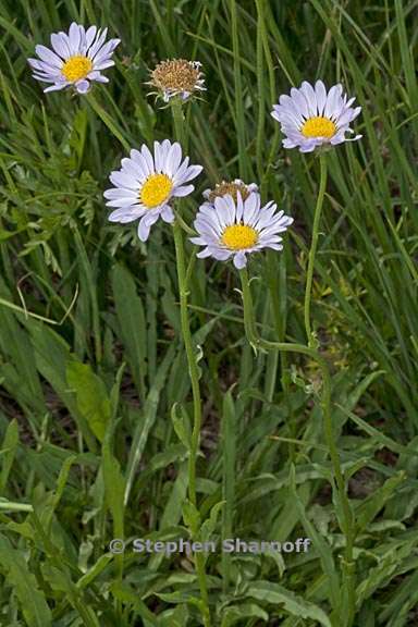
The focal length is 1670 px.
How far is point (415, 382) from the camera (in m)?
0.810
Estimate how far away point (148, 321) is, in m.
0.886
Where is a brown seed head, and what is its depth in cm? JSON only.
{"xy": [175, 75], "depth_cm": 62.7}
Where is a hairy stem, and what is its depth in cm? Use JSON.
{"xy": [315, 244], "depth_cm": 62.5}
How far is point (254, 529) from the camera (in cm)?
79.4
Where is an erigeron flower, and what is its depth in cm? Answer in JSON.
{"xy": [149, 185], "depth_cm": 62.7}
